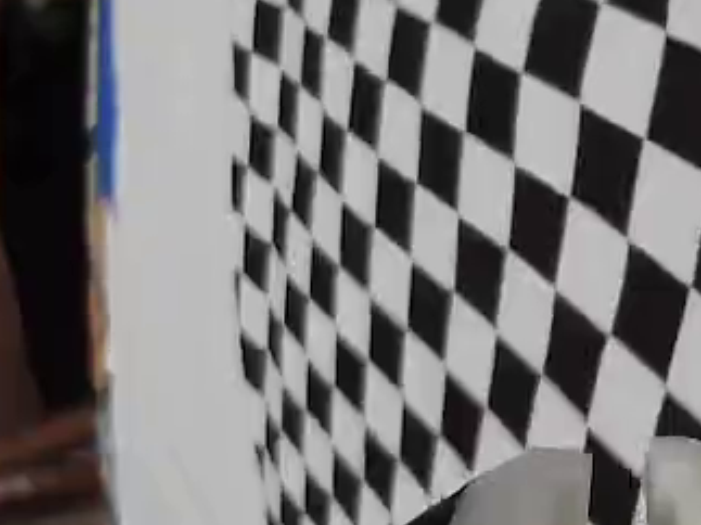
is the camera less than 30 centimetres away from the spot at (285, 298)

No.

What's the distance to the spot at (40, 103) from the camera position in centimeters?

Approx. 89.7 centimetres.

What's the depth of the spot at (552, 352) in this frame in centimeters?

Approx. 24.4 centimetres.

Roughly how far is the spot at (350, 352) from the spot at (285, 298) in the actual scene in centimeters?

Approx. 5.0 centimetres.

